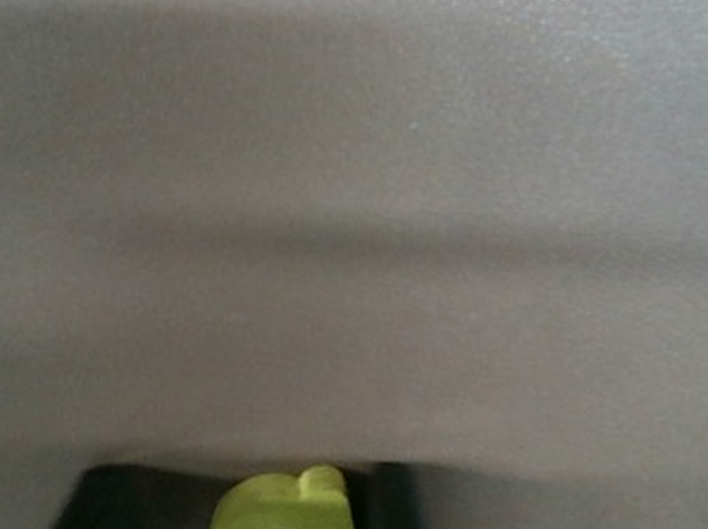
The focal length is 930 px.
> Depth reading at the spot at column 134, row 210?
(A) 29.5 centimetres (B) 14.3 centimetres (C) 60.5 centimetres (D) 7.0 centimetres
(B) 14.3 centimetres
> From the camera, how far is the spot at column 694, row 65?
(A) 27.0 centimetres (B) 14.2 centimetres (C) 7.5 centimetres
(B) 14.2 centimetres
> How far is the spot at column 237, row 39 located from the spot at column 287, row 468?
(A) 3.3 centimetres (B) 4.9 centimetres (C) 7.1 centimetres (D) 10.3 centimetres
(C) 7.1 centimetres
